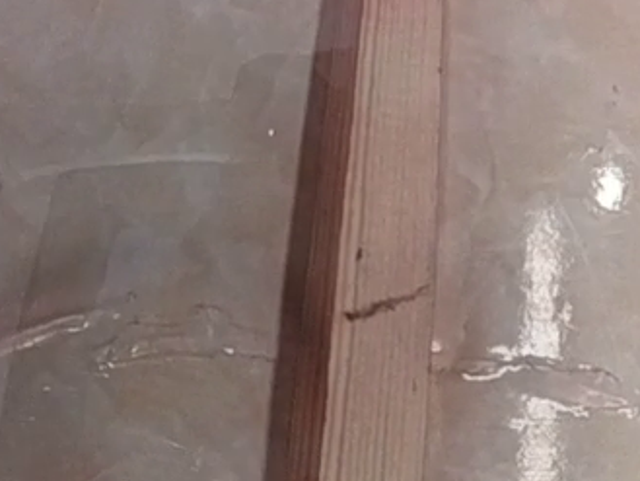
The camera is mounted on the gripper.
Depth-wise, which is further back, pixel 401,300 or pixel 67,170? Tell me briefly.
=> Farther: pixel 67,170
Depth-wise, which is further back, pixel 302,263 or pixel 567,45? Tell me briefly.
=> Farther: pixel 567,45
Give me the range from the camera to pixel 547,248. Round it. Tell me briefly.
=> 5 in, roughly.
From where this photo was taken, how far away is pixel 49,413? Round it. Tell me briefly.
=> Around 4 in.
